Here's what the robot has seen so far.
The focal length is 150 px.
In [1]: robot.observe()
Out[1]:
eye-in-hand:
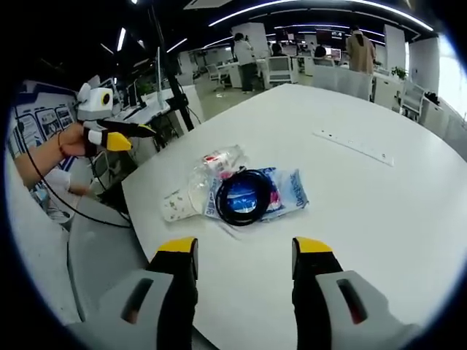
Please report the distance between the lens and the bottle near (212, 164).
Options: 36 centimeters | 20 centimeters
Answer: 36 centimeters
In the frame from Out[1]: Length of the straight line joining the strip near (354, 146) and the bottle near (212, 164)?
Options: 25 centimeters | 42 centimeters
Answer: 42 centimeters
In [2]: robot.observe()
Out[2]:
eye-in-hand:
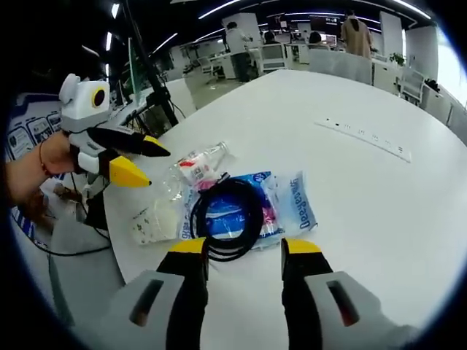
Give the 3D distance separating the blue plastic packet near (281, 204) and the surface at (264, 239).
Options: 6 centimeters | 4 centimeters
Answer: 6 centimeters
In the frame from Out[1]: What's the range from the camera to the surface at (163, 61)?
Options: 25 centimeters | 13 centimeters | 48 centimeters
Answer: 48 centimeters
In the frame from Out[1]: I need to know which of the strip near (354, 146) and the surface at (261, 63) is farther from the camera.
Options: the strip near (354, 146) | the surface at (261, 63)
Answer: the surface at (261, 63)
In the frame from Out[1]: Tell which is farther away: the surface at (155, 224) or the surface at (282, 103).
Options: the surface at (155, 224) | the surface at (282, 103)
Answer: the surface at (282, 103)
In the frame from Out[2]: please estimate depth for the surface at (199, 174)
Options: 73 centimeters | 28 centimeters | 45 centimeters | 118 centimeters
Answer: 28 centimeters
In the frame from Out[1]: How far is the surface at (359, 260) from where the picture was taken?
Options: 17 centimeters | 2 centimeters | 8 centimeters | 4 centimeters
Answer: 17 centimeters
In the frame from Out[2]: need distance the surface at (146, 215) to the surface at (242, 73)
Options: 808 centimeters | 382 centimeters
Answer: 382 centimeters
